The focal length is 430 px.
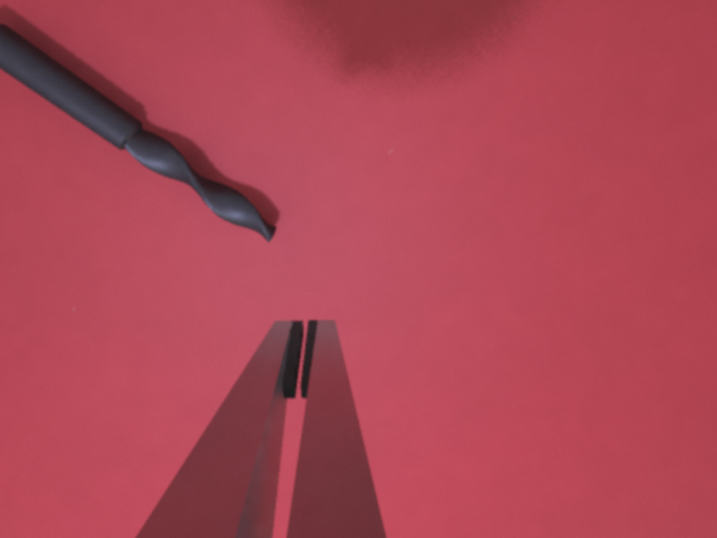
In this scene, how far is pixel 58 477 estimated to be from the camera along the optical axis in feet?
0.836

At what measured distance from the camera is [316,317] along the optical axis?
0.631ft

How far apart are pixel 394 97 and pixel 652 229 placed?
0.117 metres

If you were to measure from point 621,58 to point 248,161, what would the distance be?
5.08 inches

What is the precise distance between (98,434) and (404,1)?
10.03 inches

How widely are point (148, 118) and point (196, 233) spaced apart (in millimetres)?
45

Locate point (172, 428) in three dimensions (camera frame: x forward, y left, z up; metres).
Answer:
(0.232, 0.101, -0.086)

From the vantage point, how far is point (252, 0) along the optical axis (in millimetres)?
124

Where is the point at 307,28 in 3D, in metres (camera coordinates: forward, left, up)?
(0.129, 0.016, 0.075)

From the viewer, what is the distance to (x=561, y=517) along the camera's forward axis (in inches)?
11.38

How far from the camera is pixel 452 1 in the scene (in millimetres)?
126

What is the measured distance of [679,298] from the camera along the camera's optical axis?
0.191 meters

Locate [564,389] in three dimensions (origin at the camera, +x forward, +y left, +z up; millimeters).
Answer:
(221, -104, -61)

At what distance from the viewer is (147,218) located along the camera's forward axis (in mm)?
163

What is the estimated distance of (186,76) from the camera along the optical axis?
13.5cm

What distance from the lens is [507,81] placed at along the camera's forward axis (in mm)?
139

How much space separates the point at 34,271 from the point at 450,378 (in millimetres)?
193
